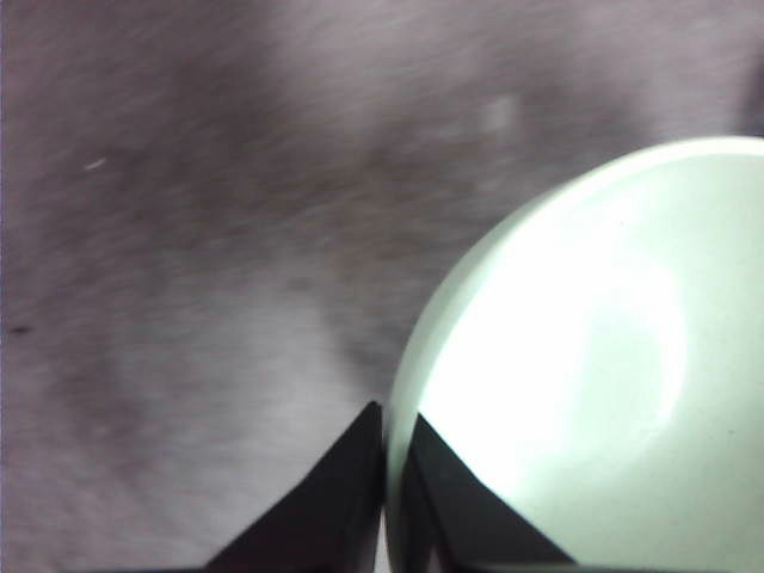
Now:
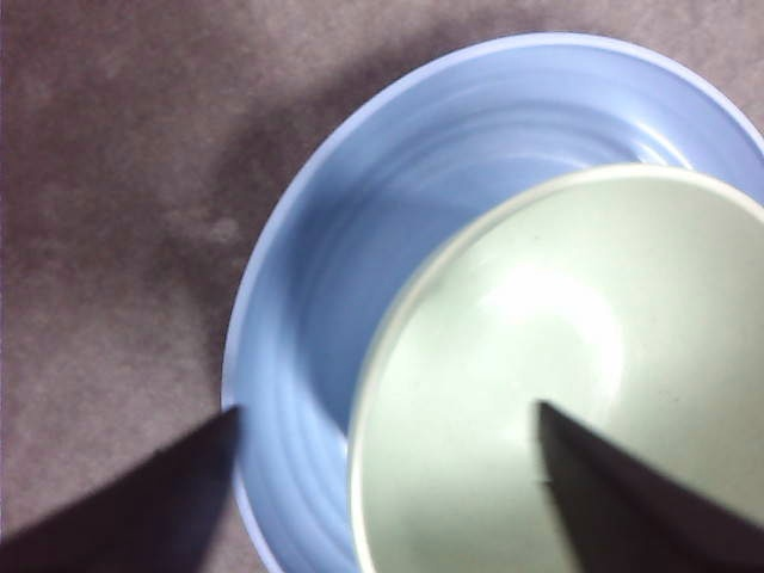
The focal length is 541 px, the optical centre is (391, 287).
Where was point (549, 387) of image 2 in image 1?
out of view
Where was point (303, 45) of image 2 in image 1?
out of view
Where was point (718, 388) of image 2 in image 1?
out of view
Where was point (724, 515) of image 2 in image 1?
on the gripper
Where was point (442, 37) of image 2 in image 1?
out of view
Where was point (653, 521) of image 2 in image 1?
on the gripper
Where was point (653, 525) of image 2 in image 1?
on the gripper
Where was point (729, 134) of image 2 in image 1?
out of view
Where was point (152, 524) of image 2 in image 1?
on the gripper
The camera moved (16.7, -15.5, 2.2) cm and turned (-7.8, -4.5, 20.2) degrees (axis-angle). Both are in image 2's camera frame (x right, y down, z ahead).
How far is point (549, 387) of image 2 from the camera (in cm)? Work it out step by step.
Same point in image 1: out of view, so can't triangulate
Depth ≈ 18.2 cm
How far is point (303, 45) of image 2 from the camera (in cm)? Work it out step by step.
Same point in image 1: out of view, so can't triangulate
Depth ≈ 15.9 cm
